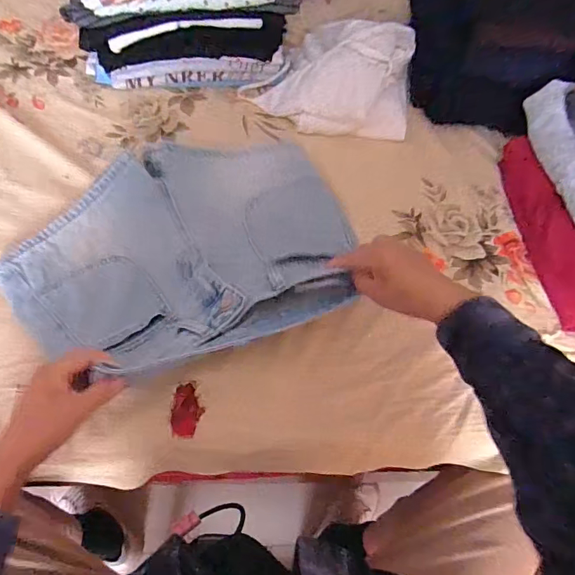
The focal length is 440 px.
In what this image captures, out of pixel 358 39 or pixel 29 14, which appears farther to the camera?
pixel 29 14

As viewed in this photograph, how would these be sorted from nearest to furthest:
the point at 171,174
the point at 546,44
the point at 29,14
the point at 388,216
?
the point at 171,174 < the point at 388,216 < the point at 546,44 < the point at 29,14

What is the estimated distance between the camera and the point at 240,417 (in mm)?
520

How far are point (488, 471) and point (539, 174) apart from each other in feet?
1.351

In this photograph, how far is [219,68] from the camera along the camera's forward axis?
2.546 feet

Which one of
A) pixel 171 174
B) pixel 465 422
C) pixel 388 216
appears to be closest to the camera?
pixel 465 422

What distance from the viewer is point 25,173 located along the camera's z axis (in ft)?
2.159

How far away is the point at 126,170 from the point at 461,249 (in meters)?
0.481

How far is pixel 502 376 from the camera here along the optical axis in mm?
392

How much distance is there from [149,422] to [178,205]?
0.302 m

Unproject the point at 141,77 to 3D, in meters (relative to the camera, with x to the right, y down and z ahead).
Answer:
(-0.247, -0.339, 0.762)

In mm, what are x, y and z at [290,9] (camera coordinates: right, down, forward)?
(-3, -397, 712)

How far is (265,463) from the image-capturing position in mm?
510

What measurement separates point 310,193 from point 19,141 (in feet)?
1.518

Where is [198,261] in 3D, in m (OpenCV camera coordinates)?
(-0.118, -0.030, 0.571)

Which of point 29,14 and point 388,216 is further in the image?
point 29,14

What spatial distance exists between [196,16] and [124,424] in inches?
23.40

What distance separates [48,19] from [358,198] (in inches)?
26.74

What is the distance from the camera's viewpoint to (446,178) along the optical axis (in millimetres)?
743

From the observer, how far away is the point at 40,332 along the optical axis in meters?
0.502

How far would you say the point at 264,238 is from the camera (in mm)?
623

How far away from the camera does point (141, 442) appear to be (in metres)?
0.474

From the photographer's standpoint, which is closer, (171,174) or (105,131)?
(171,174)
